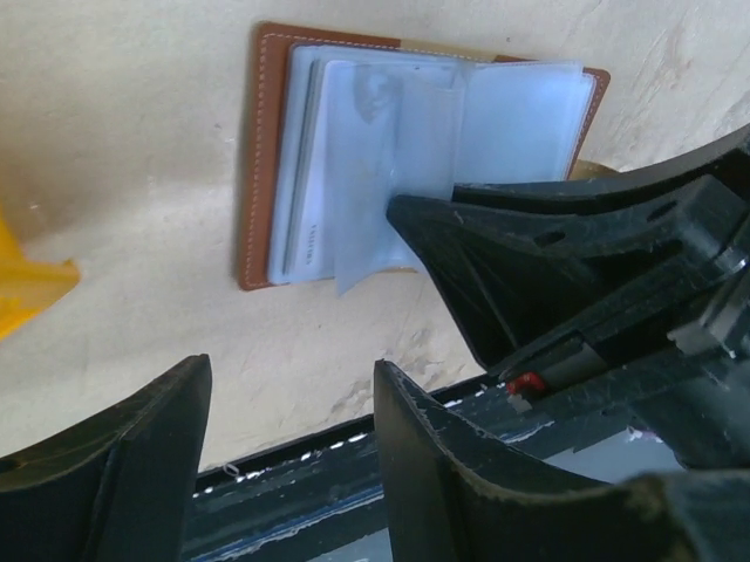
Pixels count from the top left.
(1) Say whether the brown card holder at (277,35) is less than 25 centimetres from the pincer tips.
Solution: Yep
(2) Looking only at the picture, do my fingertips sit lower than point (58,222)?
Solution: Yep
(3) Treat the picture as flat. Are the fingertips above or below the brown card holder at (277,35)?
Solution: Below
